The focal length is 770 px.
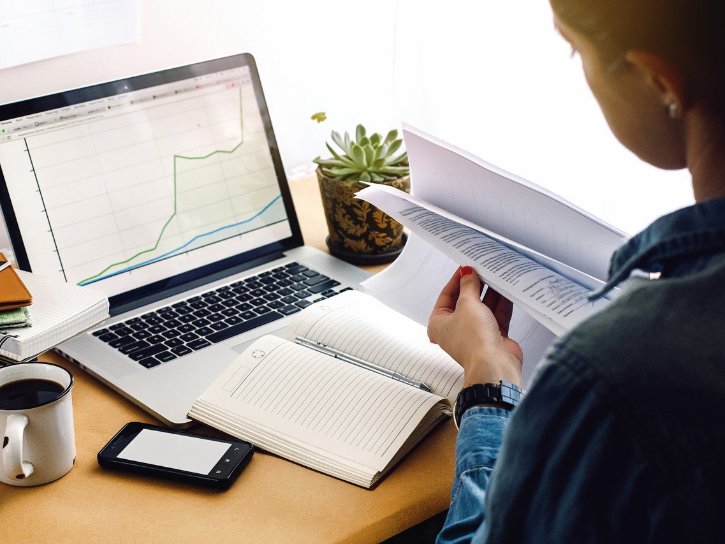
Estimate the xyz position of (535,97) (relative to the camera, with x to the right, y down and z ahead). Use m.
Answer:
(0.27, -0.27, 1.21)

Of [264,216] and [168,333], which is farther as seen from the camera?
[264,216]

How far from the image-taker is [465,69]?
133 centimetres

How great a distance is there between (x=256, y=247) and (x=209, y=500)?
510mm

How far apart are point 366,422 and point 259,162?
0.53m

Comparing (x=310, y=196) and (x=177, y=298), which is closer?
(x=177, y=298)

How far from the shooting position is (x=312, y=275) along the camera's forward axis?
109 centimetres

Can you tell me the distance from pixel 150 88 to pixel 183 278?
27 centimetres

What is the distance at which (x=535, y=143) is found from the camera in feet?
4.09

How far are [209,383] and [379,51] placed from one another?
95cm

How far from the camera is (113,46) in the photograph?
1196 mm

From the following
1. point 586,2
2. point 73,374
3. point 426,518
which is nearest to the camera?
point 586,2

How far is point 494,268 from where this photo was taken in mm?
774

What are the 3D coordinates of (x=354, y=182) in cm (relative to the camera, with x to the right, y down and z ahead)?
(-1, -13, 111)

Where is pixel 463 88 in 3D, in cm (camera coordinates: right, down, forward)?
(18, -32, 135)

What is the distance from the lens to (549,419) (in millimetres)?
402

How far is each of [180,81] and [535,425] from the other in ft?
2.75

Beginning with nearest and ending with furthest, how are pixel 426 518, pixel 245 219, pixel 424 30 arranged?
pixel 426 518
pixel 245 219
pixel 424 30

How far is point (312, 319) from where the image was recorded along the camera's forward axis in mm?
910

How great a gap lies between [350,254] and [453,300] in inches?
13.4

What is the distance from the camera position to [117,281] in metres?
1.02

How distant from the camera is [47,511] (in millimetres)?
671

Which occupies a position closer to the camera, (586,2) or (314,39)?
(586,2)
